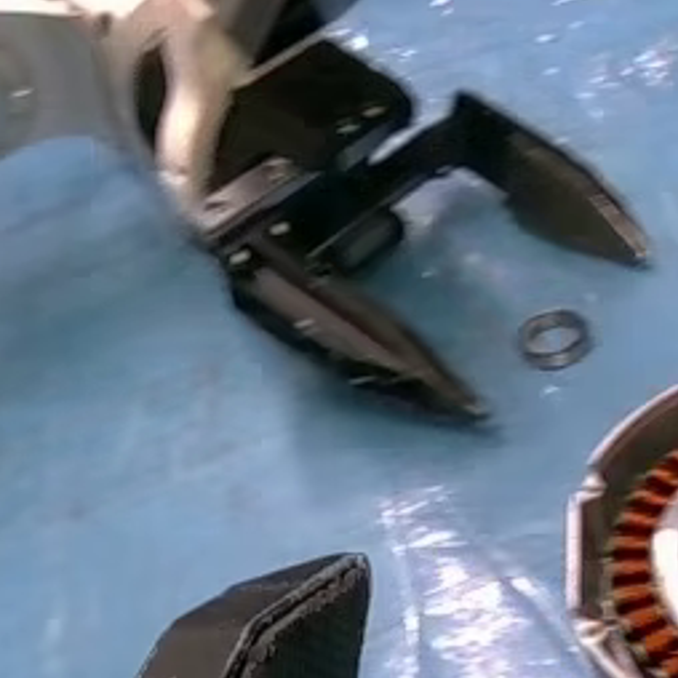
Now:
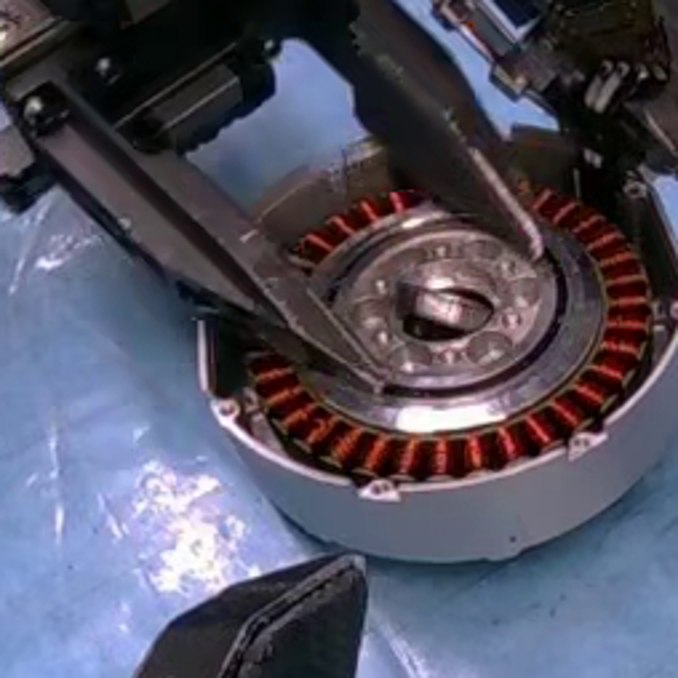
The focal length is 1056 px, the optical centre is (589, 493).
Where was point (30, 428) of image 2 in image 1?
[393, 609]
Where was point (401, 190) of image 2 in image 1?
out of view
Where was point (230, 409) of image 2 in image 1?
[595, 630]
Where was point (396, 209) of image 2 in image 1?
out of view
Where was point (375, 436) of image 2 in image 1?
out of view
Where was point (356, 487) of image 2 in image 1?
out of view
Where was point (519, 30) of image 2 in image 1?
out of view
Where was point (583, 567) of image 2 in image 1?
out of view
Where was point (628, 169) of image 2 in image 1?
out of view
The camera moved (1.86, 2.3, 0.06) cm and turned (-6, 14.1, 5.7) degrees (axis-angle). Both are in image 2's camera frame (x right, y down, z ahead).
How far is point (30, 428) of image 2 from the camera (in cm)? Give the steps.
In image 1: (393, 609)
Lens distortion: small
With the camera's turn undone = (393, 609) rotated by (6, -14.1, -5.7) degrees = (116, 536)
Disparity in y = 536 - 428 = 108 px
Pixels from centre = 536 - 493 = 43 px
Depth = (focal length * move down - pixels from centre * move ahead) / disparity = (1056 * 2.3 - 43 * 0.06) / 108 = (2428.8 - 2.58) / 108 = 2426.22 / 108 = 22.5 cm
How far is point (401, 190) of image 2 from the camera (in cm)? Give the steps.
In image 1: out of view, so can't triangulate
Depth: about 21.6 cm
